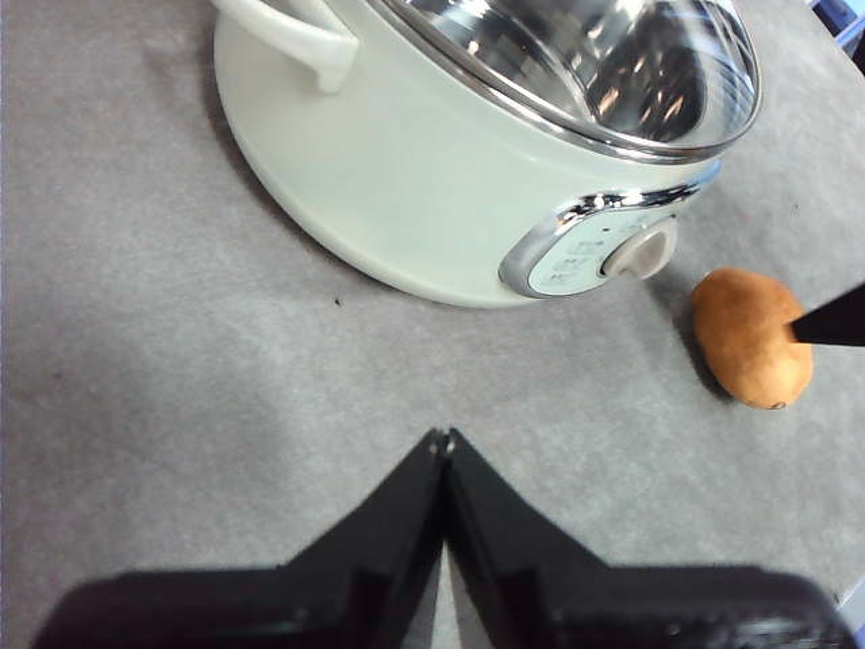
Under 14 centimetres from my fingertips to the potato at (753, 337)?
No.

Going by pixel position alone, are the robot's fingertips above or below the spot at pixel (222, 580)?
Above.

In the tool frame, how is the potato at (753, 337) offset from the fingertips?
Right: 18.7 centimetres, down: 6.5 centimetres, forward: 23.1 centimetres.

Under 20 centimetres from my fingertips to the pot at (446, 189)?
Yes.

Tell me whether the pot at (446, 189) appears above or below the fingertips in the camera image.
Above.

